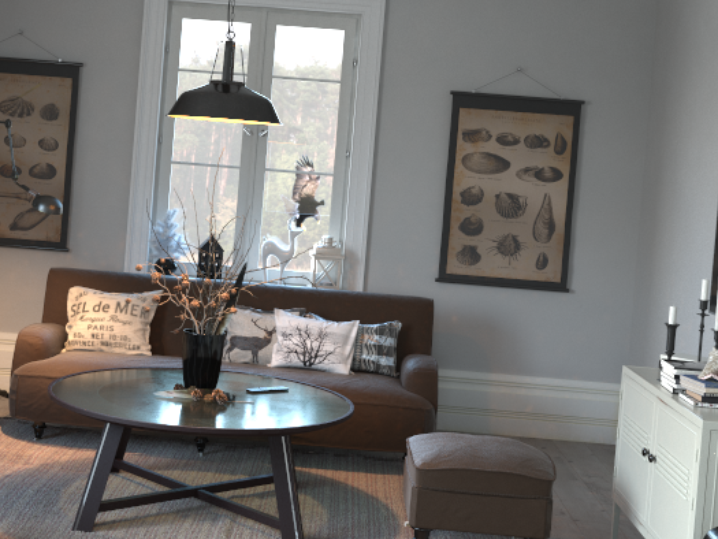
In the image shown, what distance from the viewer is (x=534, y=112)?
23.5 ft

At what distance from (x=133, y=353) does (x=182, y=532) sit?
5.71 feet

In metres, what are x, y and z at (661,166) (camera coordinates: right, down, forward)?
(1.69, -0.58, 6.86)

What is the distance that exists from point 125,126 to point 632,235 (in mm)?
3091

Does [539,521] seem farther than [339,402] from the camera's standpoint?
No

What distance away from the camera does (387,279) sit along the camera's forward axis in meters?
7.28

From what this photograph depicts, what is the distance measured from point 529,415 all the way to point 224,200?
87.3 inches

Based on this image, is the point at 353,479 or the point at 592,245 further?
the point at 592,245

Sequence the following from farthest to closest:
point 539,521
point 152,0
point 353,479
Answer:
point 152,0, point 353,479, point 539,521

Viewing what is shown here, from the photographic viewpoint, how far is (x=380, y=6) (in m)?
7.11

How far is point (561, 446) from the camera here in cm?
715

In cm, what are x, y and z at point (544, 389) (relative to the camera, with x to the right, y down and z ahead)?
(110, 70, 733)

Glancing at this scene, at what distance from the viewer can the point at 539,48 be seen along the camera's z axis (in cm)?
718

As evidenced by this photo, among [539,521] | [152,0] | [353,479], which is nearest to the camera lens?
[539,521]

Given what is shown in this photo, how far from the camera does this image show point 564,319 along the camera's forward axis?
24.0ft

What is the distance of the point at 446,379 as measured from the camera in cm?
731

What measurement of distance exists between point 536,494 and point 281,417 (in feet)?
3.39

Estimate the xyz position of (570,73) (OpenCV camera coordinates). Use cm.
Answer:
(125, -116, 719)

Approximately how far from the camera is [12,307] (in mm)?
7264

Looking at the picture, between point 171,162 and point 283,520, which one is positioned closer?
point 283,520

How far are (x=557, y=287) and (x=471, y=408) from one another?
0.88m

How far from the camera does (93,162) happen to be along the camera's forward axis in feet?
23.6

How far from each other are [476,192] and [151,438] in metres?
2.38
